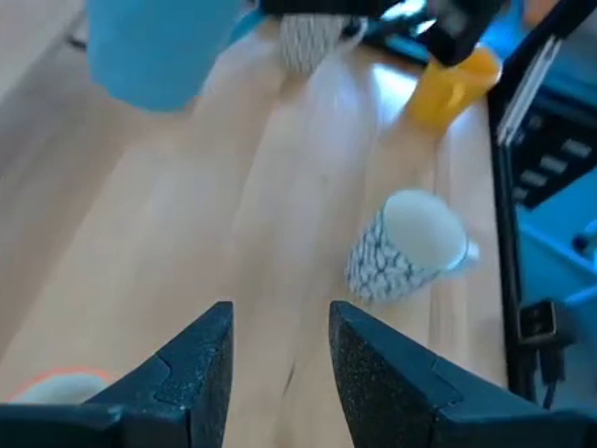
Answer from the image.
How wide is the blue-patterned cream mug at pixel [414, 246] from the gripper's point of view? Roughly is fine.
3 in
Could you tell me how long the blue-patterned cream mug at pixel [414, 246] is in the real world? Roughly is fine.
5 in
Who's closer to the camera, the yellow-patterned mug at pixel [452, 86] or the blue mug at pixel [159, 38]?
the blue mug
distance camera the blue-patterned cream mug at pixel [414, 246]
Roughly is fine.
16 in
